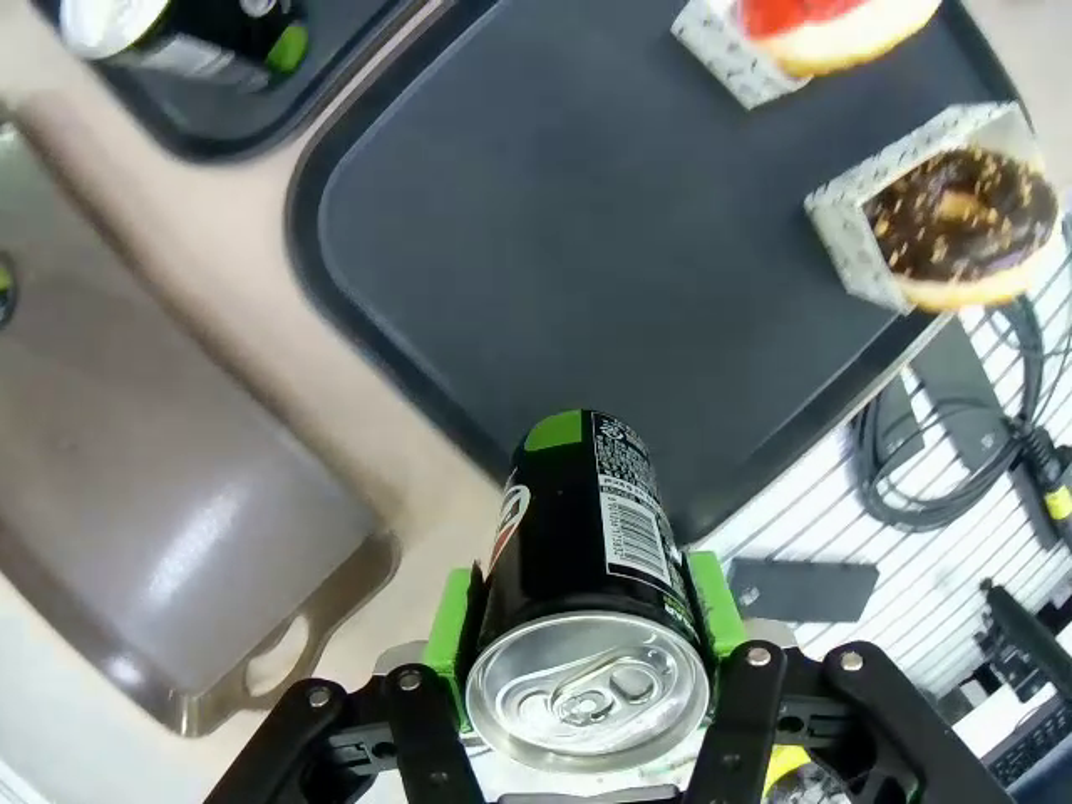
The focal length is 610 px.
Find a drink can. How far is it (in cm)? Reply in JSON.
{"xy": [587, 572], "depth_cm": 11.9}
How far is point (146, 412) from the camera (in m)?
0.29
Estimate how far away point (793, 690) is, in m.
0.09
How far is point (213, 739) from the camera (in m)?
0.39
